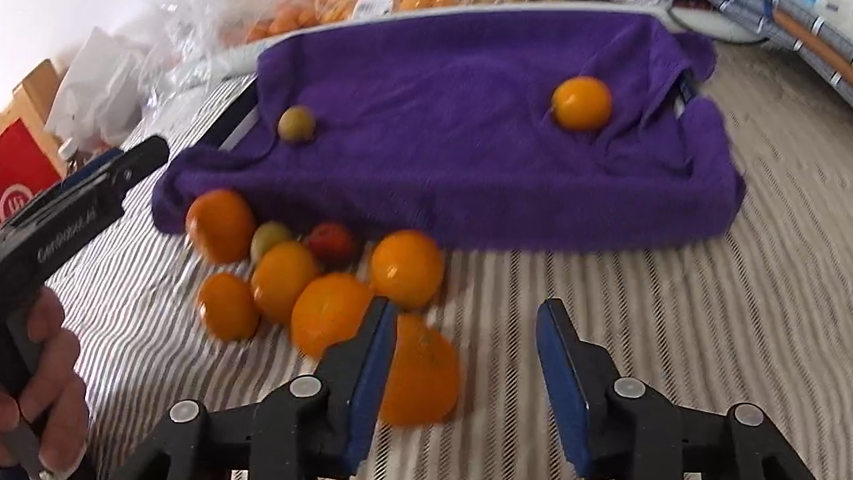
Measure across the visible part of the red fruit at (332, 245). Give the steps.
Actual size ~ 2.5 cm
Edge pixels: (315, 227), (350, 264)
Size in pixels = sqrt((350 - 315)**2 + (264 - 227)**2) = 51 px
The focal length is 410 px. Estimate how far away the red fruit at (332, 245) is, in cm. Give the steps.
Distance = focal length * actual size / size in pixels = 410 * 2.5 / 51 = 20.1 cm
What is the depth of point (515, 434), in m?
0.13
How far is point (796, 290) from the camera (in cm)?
14.8
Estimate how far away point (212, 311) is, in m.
0.16
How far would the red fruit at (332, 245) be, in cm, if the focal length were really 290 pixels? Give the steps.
Distance = focal length * actual size / size in pixels = 290 * 2.5 / 51 = 14.2 cm
